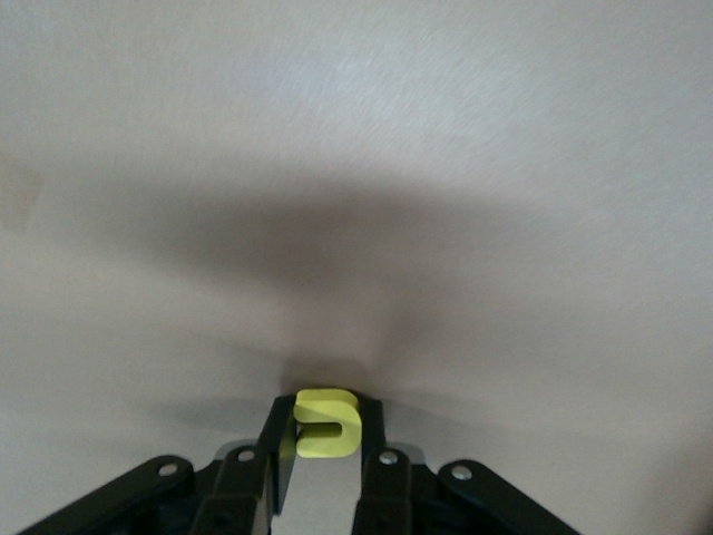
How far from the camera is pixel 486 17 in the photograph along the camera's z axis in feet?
0.425

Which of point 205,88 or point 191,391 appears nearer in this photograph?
point 205,88

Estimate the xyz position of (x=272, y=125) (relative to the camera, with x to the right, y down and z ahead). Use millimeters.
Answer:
(-28, -46, 138)

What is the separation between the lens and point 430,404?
160mm

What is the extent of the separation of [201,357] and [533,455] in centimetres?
13.1

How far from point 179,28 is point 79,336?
112 millimetres

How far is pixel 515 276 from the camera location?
0.486 ft

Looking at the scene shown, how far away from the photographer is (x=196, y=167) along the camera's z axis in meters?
0.141

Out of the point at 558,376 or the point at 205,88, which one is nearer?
the point at 205,88

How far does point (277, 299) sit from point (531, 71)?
0.111m

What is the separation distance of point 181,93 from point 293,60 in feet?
0.123

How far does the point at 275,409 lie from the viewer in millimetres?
146

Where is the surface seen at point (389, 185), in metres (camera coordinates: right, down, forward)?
(0.010, -0.027, 0.142)

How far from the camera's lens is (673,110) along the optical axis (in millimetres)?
135

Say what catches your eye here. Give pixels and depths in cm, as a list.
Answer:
- yellow letter (325,424): 15.5 cm

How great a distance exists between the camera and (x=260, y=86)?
0.444 feet

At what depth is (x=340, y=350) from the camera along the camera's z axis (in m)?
0.156
